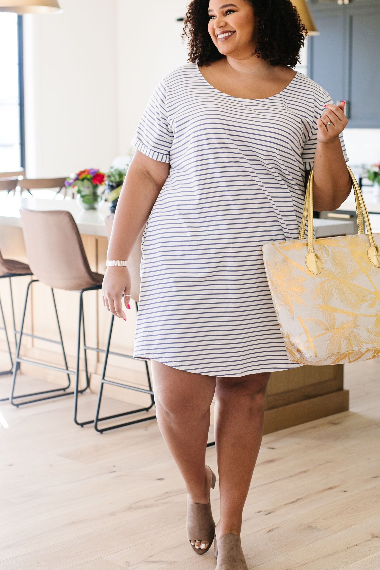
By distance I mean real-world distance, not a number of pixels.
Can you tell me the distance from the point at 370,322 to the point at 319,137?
0.46 m

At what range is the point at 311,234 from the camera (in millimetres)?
2065

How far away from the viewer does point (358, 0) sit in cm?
654

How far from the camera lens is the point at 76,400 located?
3.61 m

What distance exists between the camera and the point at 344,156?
84.9 inches

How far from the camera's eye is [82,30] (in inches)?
335

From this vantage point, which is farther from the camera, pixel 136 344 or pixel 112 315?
pixel 112 315

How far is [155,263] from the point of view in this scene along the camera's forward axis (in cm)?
216

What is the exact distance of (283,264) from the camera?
2.05m

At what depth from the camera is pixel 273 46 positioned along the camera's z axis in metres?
2.17

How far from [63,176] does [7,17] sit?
156 cm

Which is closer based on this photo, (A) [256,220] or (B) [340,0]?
(A) [256,220]

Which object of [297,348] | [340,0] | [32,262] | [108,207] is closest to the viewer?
[297,348]

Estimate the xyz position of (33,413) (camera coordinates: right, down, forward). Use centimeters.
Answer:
(-68, 56, 381)

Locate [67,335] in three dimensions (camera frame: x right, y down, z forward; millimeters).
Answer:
(-587, 241, 4231)

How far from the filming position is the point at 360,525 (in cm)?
260

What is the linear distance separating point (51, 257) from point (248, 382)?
1.58 m

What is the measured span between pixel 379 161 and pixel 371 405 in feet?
11.4

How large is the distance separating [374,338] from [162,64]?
6.71 m

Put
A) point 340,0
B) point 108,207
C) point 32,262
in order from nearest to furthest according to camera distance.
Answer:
point 32,262, point 108,207, point 340,0

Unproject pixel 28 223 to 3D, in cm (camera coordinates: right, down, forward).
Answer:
(-67, -26, 364)

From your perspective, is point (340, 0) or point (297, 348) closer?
point (297, 348)

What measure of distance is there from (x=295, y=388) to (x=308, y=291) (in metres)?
1.62
